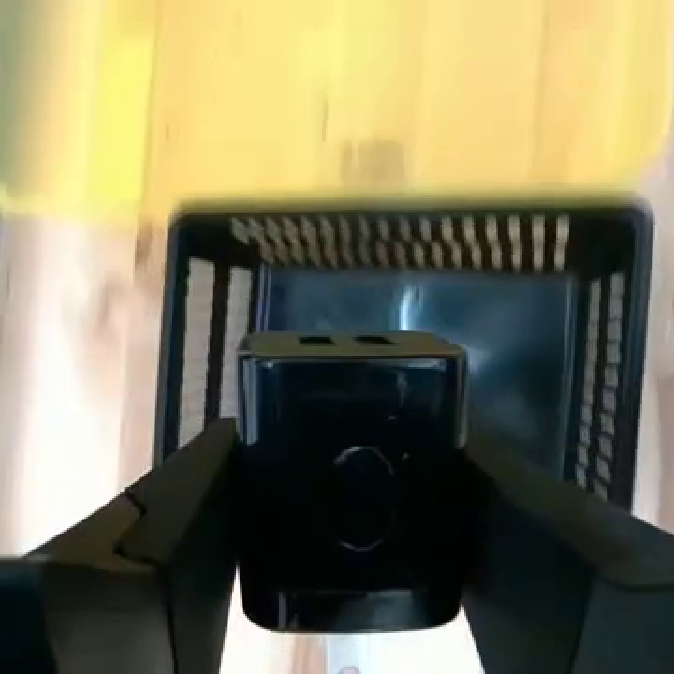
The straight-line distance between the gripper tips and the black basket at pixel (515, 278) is 14.1 cm.
